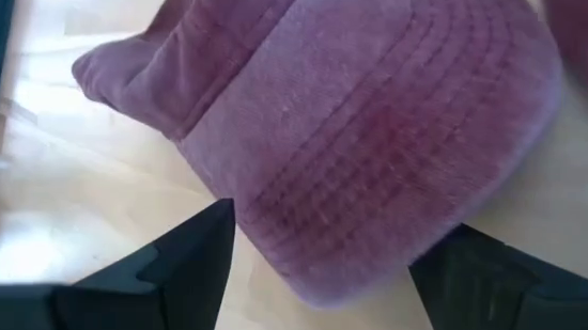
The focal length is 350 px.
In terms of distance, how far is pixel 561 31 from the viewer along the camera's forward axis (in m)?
0.09

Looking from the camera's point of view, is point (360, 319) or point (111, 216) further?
point (111, 216)

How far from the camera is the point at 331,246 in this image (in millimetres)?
95

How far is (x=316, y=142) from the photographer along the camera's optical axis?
3.74 inches

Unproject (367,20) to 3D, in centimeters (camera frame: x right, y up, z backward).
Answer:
(2.0, 3.9, -9.4)

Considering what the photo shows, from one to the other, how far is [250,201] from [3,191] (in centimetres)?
43.0

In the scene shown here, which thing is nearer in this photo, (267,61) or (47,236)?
(267,61)

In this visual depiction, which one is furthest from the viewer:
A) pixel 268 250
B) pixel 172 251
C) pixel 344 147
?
pixel 268 250

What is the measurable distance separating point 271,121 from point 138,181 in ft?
0.52

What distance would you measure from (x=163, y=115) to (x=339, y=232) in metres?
0.08

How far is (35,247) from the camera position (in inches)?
12.74

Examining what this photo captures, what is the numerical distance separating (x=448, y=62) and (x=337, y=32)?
30 mm

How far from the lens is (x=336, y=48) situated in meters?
0.10

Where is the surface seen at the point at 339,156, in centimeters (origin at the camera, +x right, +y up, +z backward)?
(1.2, 0.2, -9.2)

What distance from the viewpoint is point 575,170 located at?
9.7cm

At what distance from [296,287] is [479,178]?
0.06 m

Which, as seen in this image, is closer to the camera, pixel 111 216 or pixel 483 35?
pixel 483 35

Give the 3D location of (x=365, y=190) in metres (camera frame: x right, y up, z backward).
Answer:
(0.018, -0.006, -0.088)

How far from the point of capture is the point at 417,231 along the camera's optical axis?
8.4 cm

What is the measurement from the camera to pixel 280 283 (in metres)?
0.15

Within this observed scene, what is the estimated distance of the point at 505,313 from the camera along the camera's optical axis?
0.217 ft

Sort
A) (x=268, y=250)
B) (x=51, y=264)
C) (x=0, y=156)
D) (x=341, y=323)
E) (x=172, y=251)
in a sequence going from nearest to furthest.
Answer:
(x=172, y=251)
(x=268, y=250)
(x=341, y=323)
(x=51, y=264)
(x=0, y=156)

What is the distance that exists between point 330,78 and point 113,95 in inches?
3.80
